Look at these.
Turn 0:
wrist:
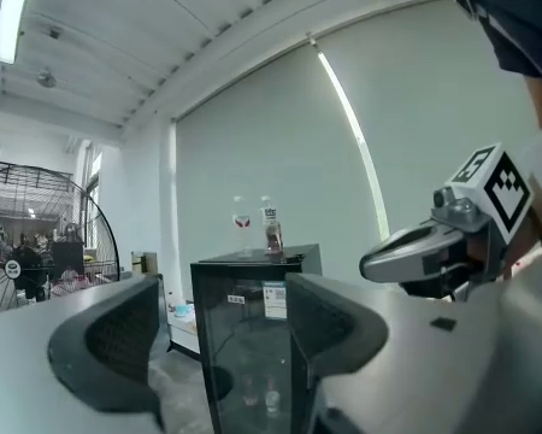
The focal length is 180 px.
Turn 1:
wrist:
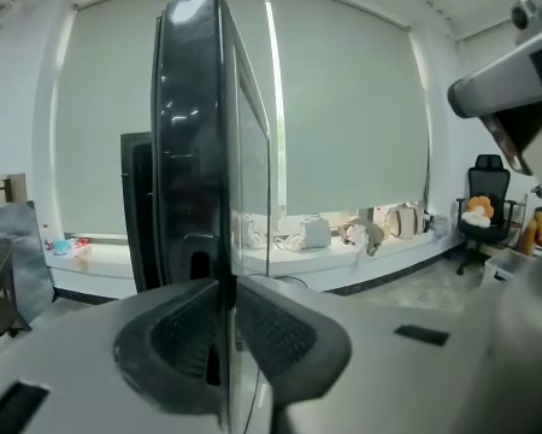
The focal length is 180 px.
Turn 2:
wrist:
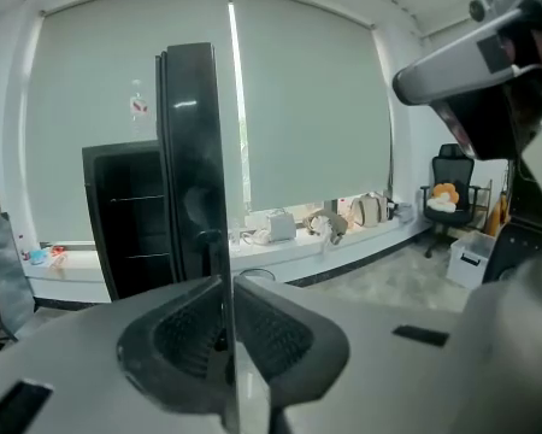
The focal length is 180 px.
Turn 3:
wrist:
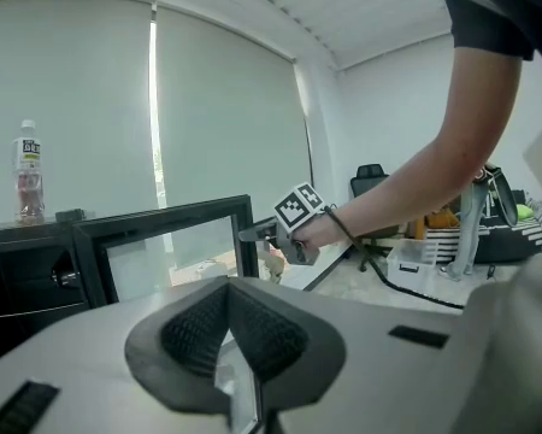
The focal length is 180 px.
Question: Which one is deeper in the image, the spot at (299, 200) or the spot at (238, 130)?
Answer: spot at (238, 130)

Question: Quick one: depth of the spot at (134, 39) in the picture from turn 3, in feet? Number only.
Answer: 2.0

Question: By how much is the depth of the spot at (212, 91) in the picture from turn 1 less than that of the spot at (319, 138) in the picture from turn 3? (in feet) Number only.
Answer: 6.4

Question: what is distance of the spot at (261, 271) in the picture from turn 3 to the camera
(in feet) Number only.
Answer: 4.3

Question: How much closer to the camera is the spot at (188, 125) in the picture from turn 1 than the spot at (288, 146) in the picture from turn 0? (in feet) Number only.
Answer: 4.0

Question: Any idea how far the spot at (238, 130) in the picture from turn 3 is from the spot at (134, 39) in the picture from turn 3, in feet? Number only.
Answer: 3.3

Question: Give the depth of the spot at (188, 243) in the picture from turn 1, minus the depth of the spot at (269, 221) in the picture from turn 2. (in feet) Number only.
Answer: -4.2

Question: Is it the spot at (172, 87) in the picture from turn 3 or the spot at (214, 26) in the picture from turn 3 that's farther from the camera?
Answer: spot at (214, 26) in the picture from turn 3

